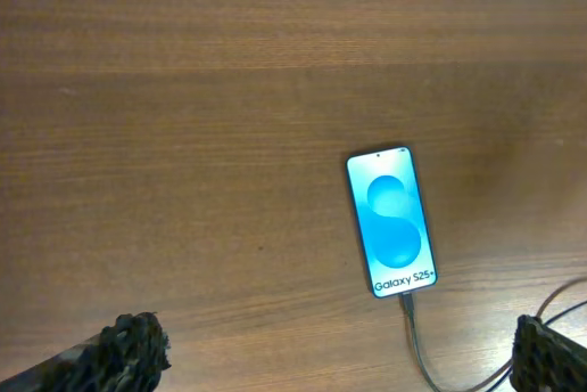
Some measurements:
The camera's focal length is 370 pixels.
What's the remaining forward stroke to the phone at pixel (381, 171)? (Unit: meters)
0.310 meters.

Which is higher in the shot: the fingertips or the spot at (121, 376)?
The fingertips.

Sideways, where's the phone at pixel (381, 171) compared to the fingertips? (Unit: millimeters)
Right 39 millimeters.

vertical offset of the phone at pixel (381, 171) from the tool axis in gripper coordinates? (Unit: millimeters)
Down 73 millimeters.

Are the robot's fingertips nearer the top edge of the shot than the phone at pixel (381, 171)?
No.

